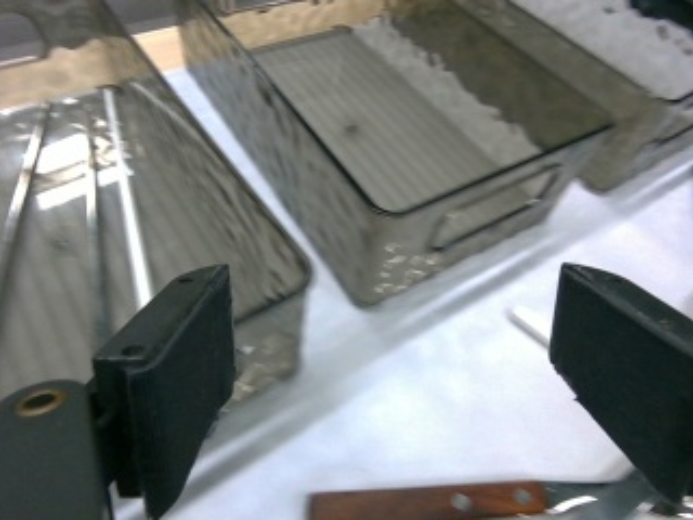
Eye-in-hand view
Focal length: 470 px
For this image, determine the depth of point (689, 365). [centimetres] I'd estimate 6.5 centimetres.
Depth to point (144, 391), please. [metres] I'd say 0.064 metres.
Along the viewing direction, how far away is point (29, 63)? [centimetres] I'd say 30.1 centimetres.
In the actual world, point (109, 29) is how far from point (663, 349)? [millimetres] Roughly 318 millimetres.
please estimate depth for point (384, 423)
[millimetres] The depth is 214 millimetres.
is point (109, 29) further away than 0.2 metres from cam Yep.
